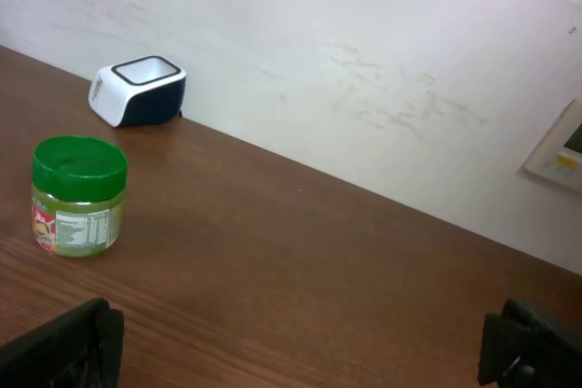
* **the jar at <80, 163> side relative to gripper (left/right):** Left
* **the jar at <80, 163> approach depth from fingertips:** 18.0 cm
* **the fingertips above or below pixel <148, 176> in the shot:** Below
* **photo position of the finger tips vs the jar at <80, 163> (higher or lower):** Lower
